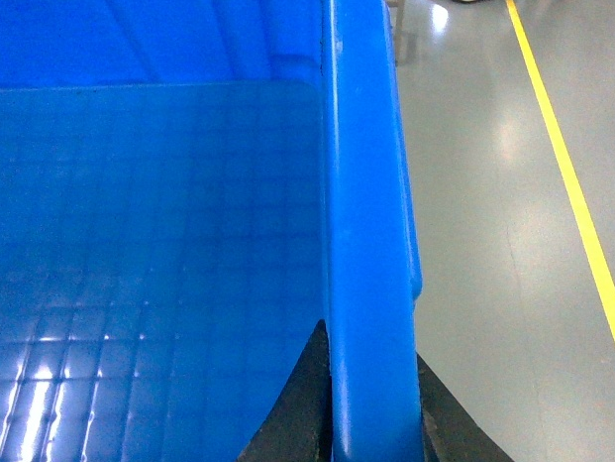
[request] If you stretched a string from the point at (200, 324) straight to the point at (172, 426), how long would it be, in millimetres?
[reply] roughly 56 millimetres
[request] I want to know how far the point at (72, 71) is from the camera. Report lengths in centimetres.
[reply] roughly 29.1 centimetres
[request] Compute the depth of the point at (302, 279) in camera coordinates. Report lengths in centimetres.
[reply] roughly 24.5 centimetres
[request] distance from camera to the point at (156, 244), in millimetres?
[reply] roughly 258 millimetres
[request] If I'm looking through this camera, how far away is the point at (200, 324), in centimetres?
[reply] roughly 23.6 centimetres
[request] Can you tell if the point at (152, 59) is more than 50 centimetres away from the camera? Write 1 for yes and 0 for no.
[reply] 0
